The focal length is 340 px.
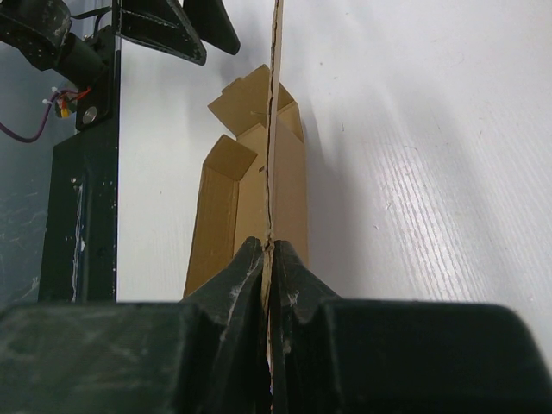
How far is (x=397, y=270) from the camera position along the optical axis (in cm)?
28.1

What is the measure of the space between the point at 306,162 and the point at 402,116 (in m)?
0.10

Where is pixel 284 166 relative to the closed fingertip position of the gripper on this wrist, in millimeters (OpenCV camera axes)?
(11, -48, 121)

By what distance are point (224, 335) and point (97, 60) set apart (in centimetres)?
60.1

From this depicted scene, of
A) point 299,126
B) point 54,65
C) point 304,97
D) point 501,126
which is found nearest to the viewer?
point 501,126

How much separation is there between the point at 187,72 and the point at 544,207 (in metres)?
0.43

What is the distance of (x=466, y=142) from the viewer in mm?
290

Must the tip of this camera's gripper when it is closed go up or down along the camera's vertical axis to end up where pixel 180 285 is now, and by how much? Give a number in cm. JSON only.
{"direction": "down", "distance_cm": 6.8}

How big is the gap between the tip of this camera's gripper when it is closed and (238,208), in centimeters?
20.3

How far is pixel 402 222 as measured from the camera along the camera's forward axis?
0.29 metres

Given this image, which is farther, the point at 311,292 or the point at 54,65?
the point at 54,65

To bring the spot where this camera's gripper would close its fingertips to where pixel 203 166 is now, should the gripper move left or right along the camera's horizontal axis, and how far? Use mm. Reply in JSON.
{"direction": "left", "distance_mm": 67}

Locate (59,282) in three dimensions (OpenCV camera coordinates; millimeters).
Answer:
(-279, 102, 438)

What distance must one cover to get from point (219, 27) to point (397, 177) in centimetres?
24.7

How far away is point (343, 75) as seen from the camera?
363 millimetres

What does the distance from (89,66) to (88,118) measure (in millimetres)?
80

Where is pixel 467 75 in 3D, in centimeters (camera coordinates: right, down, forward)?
(17.9, -11.9, 30.8)

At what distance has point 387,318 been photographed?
3.2 cm

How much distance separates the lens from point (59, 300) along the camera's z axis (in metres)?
0.43

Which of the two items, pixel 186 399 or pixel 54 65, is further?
pixel 54 65

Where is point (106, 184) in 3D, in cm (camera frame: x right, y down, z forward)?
(-23.0, -2.8, 46.4)

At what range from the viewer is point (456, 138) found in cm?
29.5

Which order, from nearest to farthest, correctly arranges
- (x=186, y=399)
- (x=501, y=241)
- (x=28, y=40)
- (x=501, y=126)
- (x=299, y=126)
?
(x=186, y=399) < (x=501, y=241) < (x=501, y=126) < (x=299, y=126) < (x=28, y=40)

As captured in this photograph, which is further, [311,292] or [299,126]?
[299,126]

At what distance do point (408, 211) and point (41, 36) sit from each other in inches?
19.53

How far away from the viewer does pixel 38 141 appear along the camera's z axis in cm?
57.0

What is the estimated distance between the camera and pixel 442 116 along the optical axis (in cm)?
30.6
